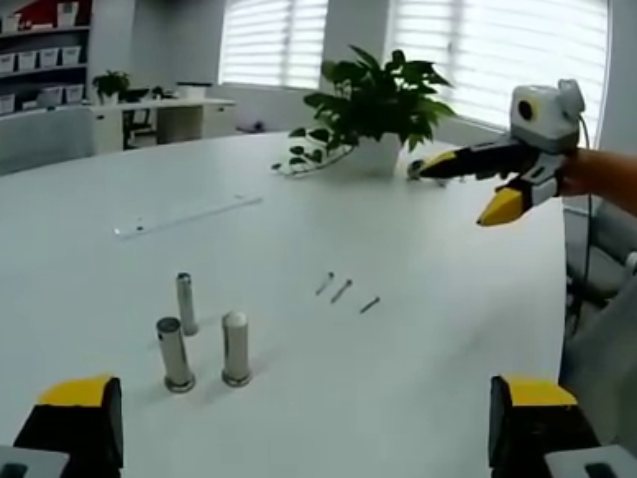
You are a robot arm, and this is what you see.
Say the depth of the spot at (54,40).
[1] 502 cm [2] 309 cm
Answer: 2
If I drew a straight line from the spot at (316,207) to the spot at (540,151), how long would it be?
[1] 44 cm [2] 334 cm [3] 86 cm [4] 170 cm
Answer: 1
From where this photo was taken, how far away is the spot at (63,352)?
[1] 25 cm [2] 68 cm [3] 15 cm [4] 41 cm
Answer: 1
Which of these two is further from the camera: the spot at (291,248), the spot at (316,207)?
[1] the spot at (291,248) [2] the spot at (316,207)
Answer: 2
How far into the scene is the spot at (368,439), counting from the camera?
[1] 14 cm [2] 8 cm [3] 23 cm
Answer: 3
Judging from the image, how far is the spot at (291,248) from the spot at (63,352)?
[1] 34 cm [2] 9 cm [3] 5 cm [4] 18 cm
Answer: 1
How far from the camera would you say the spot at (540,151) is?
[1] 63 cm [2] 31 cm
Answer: 2
